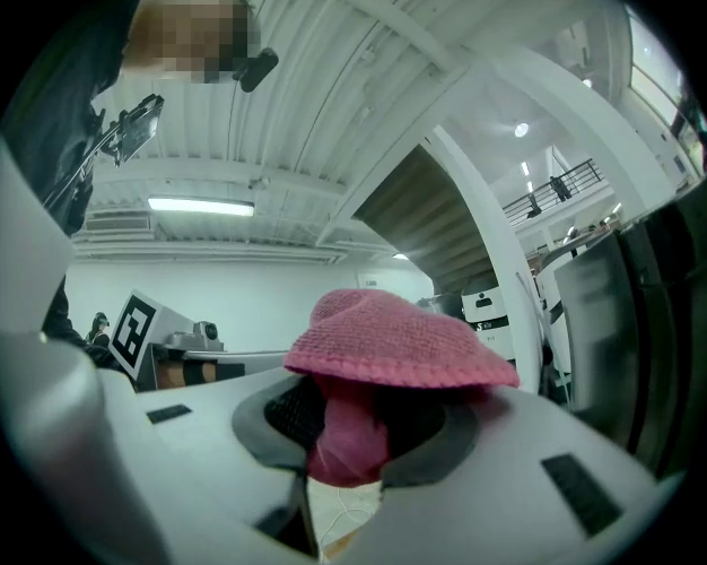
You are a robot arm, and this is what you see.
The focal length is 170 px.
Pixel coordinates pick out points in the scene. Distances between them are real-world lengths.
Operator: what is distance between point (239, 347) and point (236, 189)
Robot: 220.5 cm
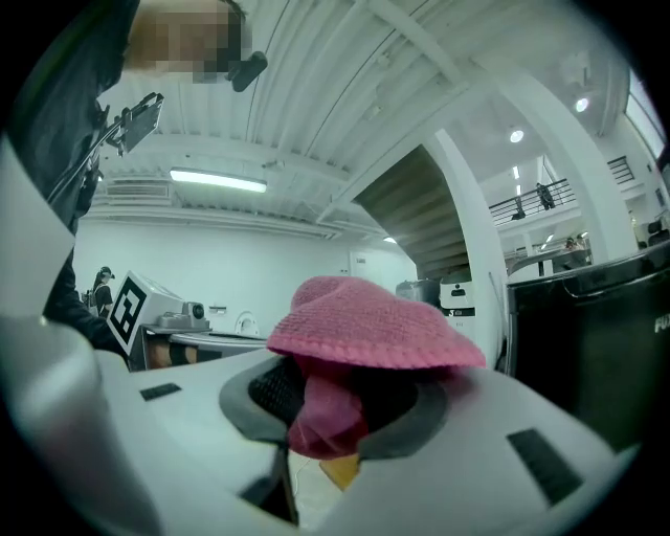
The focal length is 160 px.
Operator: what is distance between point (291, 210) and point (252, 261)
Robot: 121.7 cm
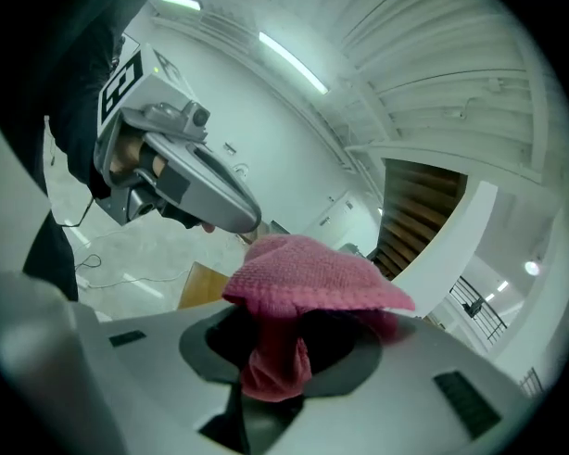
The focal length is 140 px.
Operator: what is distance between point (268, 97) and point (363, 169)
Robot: 245.3 cm
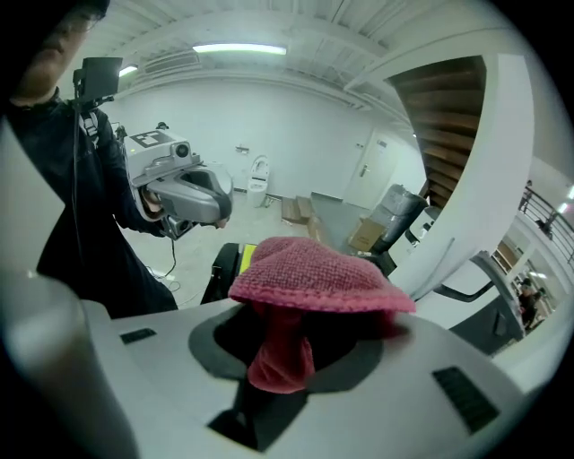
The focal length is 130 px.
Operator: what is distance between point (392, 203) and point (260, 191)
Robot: 245.3 cm
